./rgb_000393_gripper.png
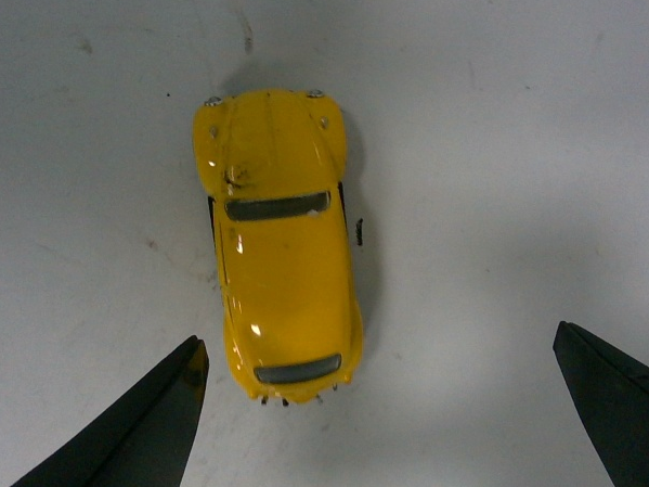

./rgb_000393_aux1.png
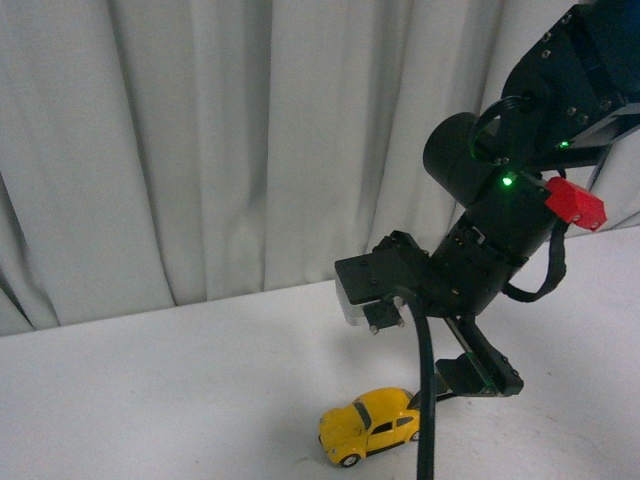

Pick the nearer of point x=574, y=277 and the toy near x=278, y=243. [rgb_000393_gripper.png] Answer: The toy near x=278, y=243.
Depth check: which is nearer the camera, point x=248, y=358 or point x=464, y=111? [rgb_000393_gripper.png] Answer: Point x=248, y=358.
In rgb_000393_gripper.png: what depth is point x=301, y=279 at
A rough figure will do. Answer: 122 millimeters.
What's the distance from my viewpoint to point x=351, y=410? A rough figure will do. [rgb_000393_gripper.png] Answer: 168 millimeters.
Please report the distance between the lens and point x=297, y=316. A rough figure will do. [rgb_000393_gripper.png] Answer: 122 millimeters.
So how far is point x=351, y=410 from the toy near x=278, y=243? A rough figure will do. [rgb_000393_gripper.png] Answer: 84 millimeters.
